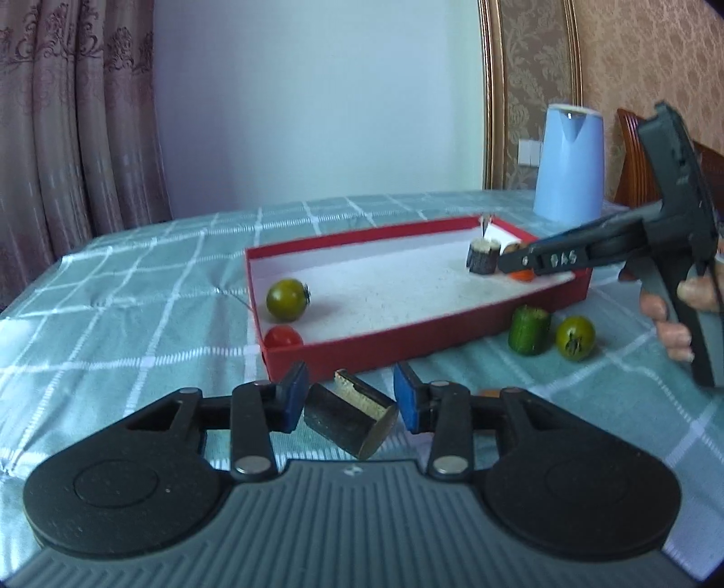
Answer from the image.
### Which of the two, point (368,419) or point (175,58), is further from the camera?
point (175,58)

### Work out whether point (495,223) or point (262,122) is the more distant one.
point (262,122)

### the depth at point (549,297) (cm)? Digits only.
25.3

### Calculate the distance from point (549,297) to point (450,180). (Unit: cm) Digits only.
100.2

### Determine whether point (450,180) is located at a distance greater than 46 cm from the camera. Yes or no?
Yes

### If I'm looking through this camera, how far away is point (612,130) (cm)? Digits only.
94.5

